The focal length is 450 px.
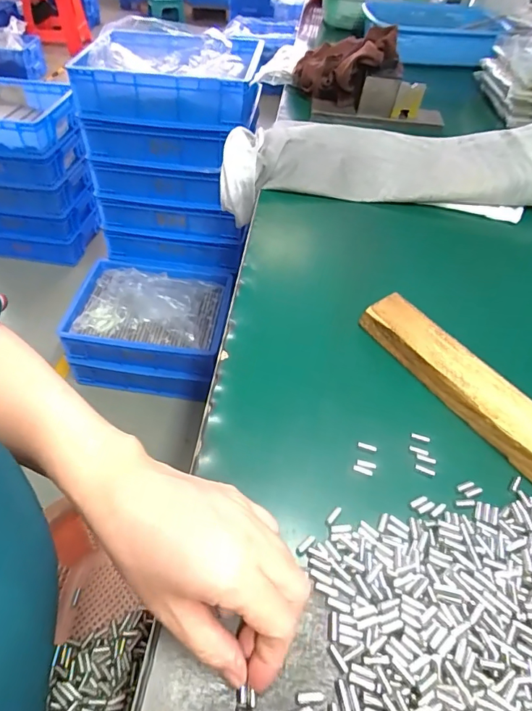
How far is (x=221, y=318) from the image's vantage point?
1.142m

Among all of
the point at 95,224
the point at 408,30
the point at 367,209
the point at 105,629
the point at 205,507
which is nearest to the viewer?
the point at 205,507

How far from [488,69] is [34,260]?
4.566 ft

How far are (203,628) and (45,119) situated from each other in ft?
4.447

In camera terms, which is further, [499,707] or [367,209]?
[367,209]

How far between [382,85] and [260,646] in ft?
2.351

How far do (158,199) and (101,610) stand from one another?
0.918 meters

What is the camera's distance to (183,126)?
0.924 metres

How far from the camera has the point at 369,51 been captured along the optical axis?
0.633 metres

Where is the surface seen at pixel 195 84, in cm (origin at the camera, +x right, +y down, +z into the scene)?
(-14.5, -55.2, 85.8)

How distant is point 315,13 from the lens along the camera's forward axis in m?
1.098

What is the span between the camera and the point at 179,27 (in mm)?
957

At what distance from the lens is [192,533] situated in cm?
23.0

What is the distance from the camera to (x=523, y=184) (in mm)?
537

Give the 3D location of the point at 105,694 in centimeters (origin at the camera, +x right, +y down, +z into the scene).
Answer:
(-11.7, 24.1, 34.2)

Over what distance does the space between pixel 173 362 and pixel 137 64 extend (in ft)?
2.268

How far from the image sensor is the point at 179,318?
3.629 ft

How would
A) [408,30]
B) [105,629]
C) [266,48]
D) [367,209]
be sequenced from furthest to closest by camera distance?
[266,48]
[408,30]
[367,209]
[105,629]

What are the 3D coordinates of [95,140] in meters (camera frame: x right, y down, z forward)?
(-0.393, -0.495, 0.966)

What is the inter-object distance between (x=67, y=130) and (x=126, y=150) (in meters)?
0.432

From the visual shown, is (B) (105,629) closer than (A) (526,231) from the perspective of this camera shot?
Yes

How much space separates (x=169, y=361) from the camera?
108.6 centimetres

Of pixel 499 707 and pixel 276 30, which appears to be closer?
pixel 499 707
